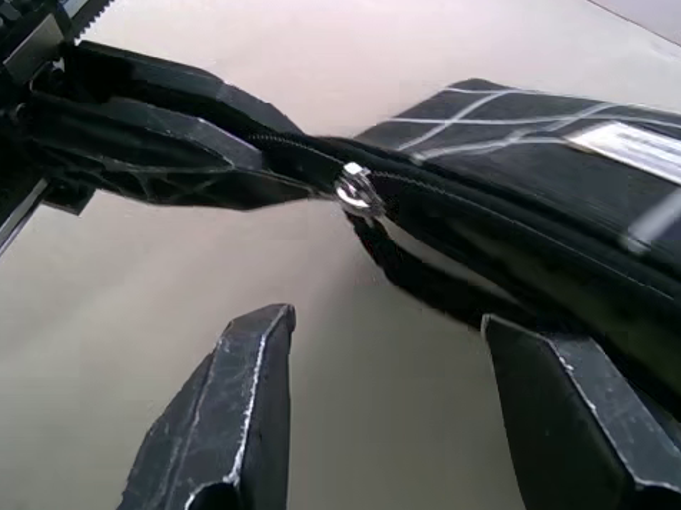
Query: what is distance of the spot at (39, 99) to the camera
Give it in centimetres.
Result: 13.7 cm
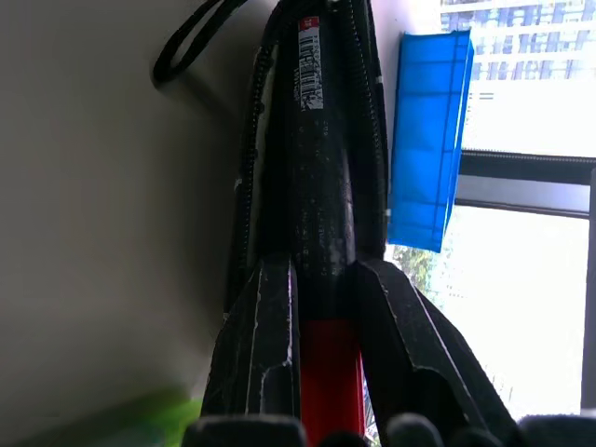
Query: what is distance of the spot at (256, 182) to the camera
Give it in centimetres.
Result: 10.1 cm
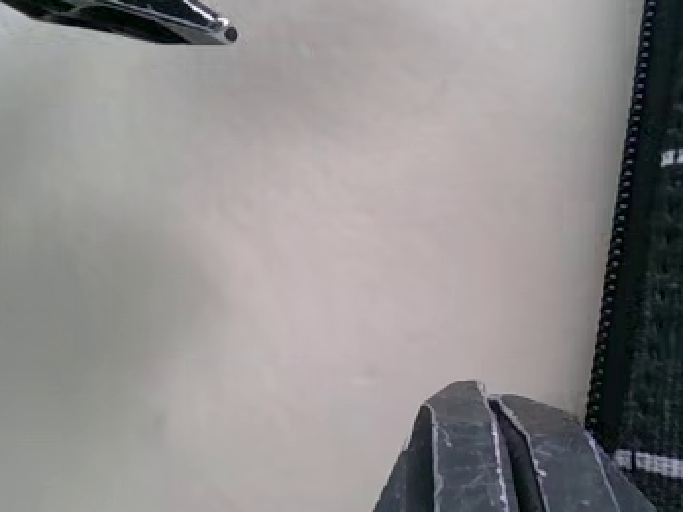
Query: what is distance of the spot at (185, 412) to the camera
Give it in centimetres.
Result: 14.7 cm
